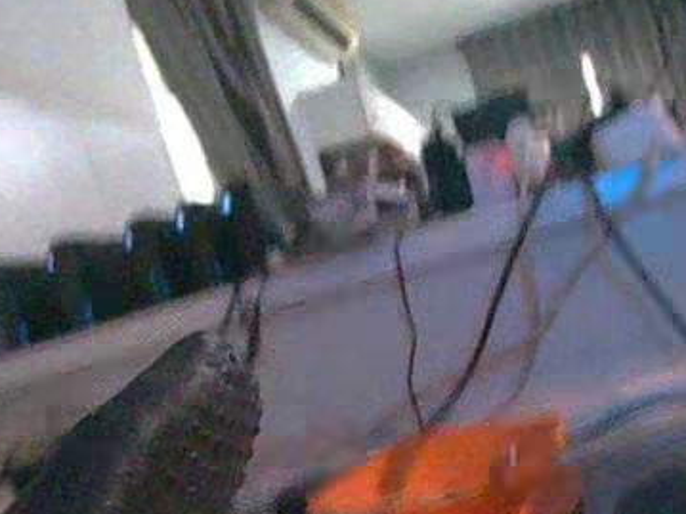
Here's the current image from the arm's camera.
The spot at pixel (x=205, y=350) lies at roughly 97 mm from the camera.
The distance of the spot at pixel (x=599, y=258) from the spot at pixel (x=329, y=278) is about 239 mm.
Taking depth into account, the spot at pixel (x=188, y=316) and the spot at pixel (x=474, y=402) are 285 mm apart.
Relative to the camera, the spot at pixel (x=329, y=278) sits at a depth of 704 mm.
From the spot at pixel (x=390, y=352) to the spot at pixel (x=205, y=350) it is 612 mm.
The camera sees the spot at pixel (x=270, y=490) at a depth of 732 mm.
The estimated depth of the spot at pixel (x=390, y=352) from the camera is 701 mm.
